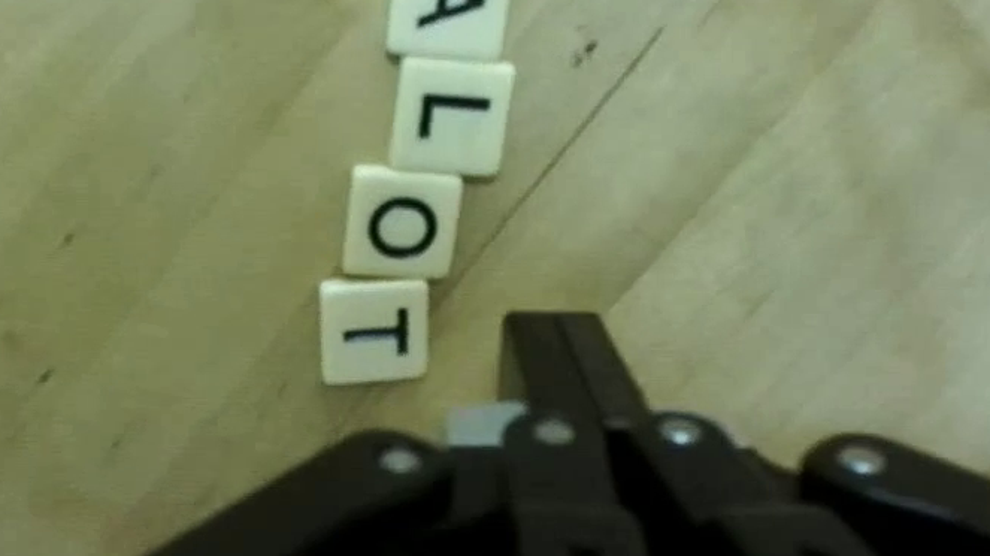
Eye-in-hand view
How wide is the tile at (454, 93), so I know how far to open the claw? Don't use digits. Two centimetres
